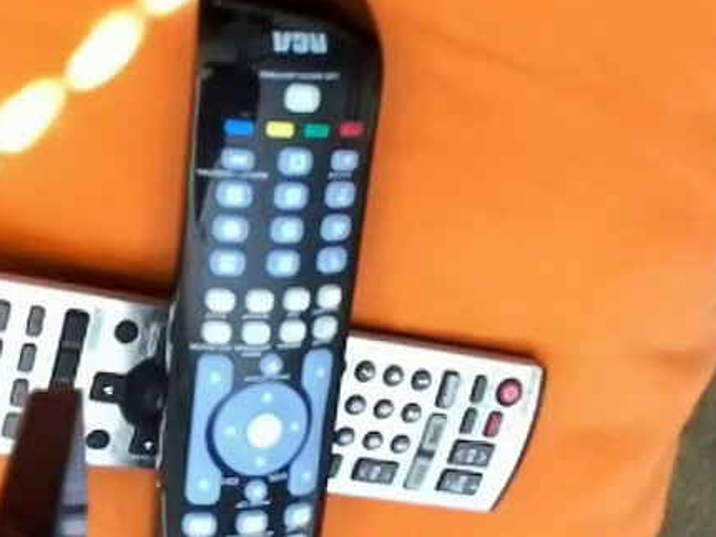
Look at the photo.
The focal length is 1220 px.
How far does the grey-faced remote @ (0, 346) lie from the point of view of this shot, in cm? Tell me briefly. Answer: 30.1cm or so.
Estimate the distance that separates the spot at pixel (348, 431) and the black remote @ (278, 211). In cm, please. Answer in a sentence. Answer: It's about 9.2cm.
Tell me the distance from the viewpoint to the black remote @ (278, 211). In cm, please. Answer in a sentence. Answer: The camera is 27.5cm from the black remote @ (278, 211).
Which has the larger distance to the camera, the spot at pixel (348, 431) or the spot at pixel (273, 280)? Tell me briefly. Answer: Looks like the spot at pixel (348, 431).
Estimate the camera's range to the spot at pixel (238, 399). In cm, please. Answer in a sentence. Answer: It's about 28.1cm away.
